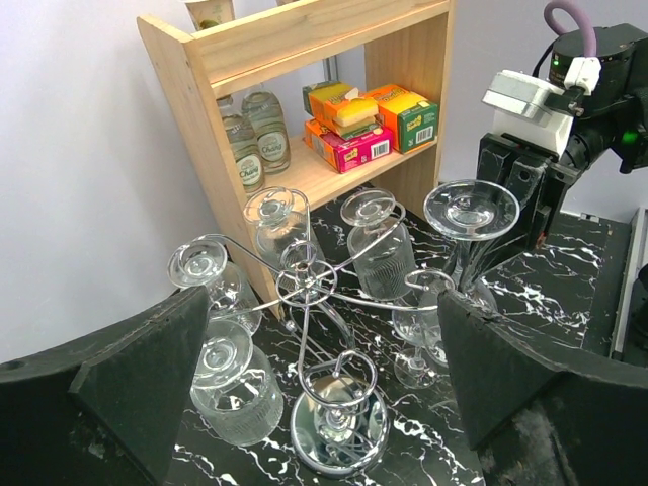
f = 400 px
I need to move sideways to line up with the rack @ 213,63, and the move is 12.3 cm left.
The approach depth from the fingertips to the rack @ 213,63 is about 34.7 cm.
